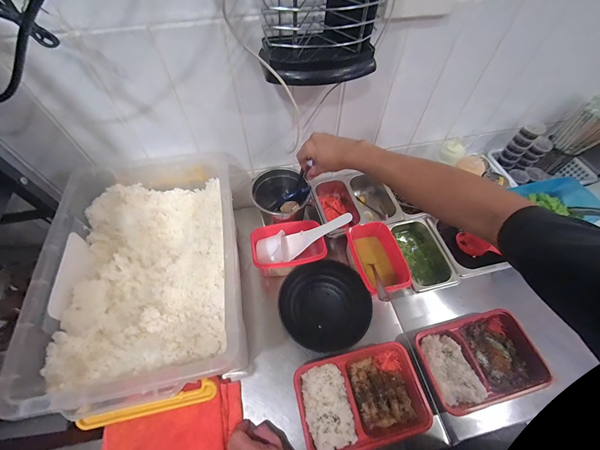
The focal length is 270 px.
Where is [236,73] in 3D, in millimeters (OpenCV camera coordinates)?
(-108, -256, 452)

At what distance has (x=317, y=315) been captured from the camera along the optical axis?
57.1 centimetres

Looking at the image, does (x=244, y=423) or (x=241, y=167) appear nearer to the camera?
(x=244, y=423)

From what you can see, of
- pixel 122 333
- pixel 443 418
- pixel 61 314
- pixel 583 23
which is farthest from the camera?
pixel 583 23

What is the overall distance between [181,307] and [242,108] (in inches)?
15.42

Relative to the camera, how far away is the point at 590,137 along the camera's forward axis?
68.5cm

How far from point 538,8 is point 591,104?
12.93 inches

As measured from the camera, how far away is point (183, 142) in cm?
53.3

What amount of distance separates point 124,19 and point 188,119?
0.164 metres

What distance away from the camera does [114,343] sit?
429mm

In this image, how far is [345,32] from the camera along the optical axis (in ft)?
1.210

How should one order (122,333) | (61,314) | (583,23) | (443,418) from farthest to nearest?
(583,23) → (443,418) → (122,333) → (61,314)

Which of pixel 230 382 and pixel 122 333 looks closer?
pixel 122 333

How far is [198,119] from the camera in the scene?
1.676ft

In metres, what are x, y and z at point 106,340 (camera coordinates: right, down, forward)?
(-0.308, 0.183, 0.424)

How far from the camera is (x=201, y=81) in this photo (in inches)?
17.92

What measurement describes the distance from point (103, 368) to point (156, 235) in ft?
0.806

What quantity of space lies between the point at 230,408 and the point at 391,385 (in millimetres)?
297

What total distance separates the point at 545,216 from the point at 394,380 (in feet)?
1.236

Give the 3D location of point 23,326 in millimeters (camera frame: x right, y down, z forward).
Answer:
(-371, 137, 358)

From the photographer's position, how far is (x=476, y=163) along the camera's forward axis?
1.921ft

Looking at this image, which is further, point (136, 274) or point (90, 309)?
point (136, 274)

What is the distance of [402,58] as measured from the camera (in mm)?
505
